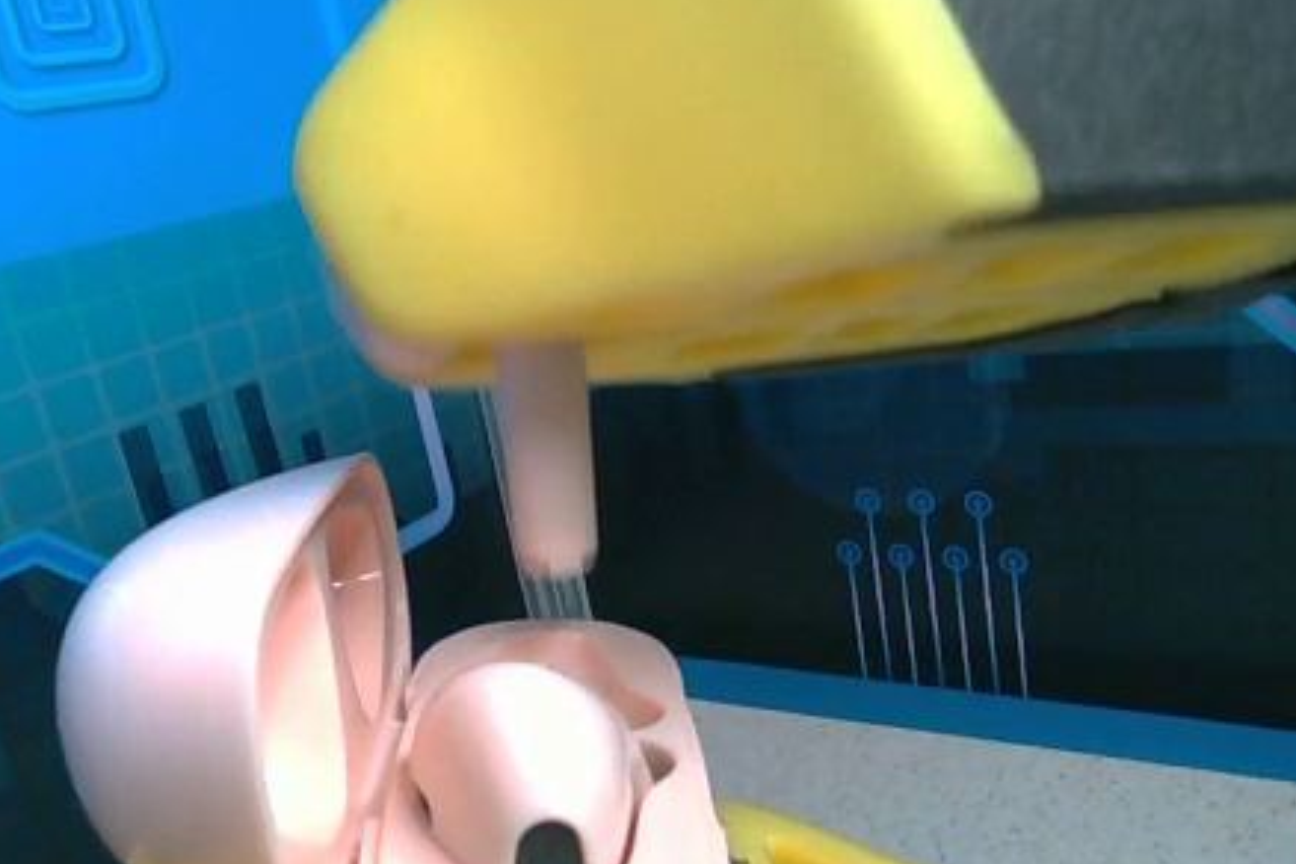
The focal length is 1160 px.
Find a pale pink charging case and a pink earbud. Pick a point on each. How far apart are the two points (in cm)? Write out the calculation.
Pale pink charging case: at (247, 693), depth: about 5.4 cm
Pink earbud: at (528, 767), depth: about 5.8 cm
Offset across the image: about 1.4 cm
Depth offset = 5.8 - 5.4 = 0.4 cm
Distance = sqrt(offset across the image^2 + depth offset^2) = sqrt(1.4^2 + 0.4^2) = 1.5 cm
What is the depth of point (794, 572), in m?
0.830
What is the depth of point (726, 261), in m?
0.062
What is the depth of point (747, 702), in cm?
83.0
